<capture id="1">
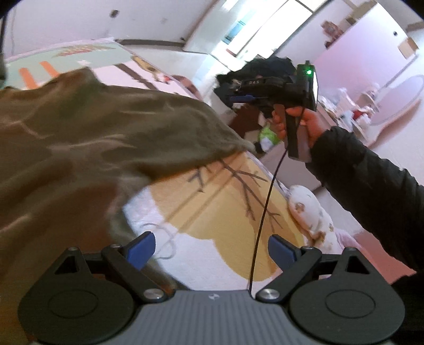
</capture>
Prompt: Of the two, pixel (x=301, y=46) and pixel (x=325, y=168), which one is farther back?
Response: Probably pixel (x=301, y=46).

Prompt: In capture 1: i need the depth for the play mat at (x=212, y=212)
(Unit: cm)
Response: Somewhere near 29.9cm.

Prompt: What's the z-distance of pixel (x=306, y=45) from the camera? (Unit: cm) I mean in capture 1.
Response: That's 214.3cm.

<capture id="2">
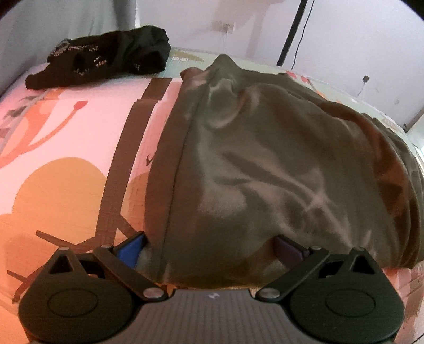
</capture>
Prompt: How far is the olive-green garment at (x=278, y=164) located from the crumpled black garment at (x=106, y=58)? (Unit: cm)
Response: My estimate is 31.0cm.

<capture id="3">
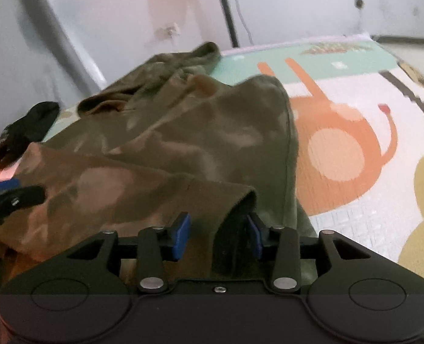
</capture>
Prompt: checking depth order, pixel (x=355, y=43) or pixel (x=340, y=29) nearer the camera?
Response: It looks like pixel (x=355, y=43) is nearer.

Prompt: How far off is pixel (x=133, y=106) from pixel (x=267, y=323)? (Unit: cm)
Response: Roughly 38.8cm.

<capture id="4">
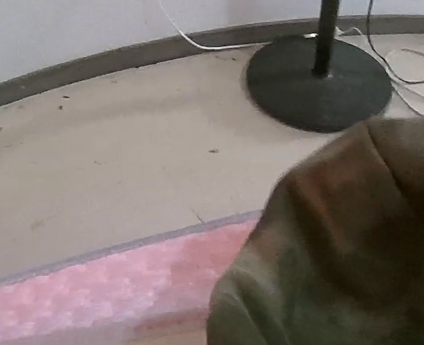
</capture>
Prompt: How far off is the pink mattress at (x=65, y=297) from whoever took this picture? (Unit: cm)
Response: It's about 26.2cm away.

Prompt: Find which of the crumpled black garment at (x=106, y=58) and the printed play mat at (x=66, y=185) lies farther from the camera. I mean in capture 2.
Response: It's the crumpled black garment.

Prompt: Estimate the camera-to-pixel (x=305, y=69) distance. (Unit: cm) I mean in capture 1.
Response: 29.2cm, roughly.

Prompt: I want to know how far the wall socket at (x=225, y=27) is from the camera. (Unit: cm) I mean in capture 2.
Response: The wall socket at (x=225, y=27) sits about 93.6cm away.

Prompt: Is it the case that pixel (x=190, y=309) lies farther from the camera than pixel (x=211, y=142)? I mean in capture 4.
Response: Nope.

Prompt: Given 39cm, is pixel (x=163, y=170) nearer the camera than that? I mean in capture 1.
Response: Yep.

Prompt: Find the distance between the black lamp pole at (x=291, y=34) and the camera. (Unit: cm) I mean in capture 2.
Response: The depth is 80.1cm.

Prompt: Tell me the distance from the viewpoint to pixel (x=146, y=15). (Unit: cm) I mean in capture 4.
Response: That's 101.7cm.

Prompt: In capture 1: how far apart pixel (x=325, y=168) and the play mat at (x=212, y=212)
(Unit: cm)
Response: It's about 21.0cm.

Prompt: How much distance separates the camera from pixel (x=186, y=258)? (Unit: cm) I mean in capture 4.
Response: 27.5cm or so.

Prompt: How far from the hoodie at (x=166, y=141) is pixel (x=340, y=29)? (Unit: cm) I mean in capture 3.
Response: Best guess: 147.3cm.

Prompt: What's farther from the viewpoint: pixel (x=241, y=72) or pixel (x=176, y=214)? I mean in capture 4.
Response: The more distant is pixel (x=241, y=72).

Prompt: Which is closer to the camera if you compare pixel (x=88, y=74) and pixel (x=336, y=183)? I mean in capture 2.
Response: Closer: pixel (x=336, y=183)

